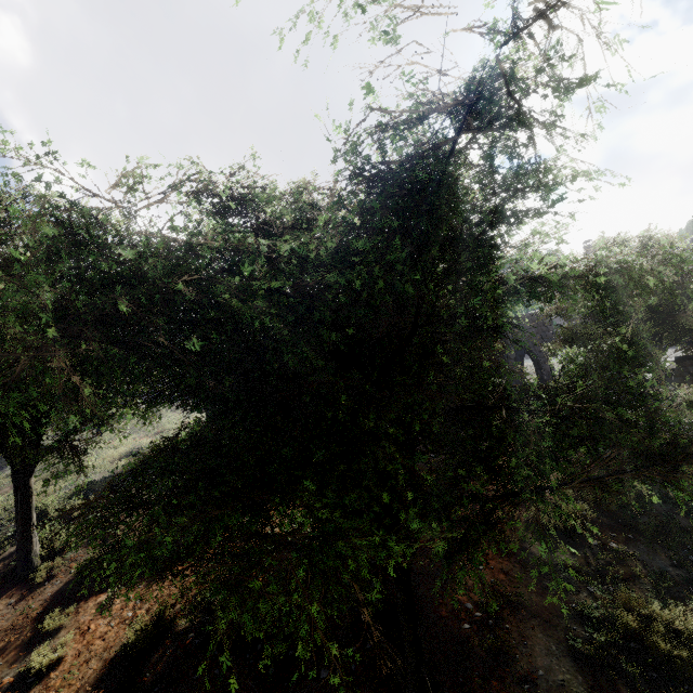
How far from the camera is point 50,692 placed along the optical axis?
19.5ft

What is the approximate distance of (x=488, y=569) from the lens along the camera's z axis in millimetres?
6664

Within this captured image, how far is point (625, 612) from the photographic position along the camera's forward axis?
539 cm

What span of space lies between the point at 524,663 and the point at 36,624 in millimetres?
9443

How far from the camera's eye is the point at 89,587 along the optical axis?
7977 millimetres

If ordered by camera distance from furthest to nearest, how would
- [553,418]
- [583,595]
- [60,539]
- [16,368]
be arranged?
1. [60,539]
2. [583,595]
3. [553,418]
4. [16,368]

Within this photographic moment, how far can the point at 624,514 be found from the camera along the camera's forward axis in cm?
758

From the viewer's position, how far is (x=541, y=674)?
194 inches

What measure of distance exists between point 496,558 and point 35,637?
940 centimetres

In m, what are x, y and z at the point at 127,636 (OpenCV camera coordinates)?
(-4.20, 5.55, 6.64)

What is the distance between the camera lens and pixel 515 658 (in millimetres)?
5137

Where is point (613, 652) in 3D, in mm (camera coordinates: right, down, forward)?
(3930, 4504, 5102)

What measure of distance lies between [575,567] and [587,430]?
4.95 metres

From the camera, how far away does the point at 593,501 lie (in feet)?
26.4

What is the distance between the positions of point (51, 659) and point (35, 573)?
10.6 ft

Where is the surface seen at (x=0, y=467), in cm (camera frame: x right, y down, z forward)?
(-1799, 628, 1802)

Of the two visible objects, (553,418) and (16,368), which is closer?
(16,368)

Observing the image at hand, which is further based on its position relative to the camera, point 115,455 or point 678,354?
point 678,354

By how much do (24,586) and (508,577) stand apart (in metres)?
11.0

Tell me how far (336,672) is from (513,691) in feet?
8.17

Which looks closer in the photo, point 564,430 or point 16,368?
point 16,368

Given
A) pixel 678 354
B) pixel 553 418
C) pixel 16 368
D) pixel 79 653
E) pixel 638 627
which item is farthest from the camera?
pixel 678 354

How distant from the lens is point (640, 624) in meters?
5.31
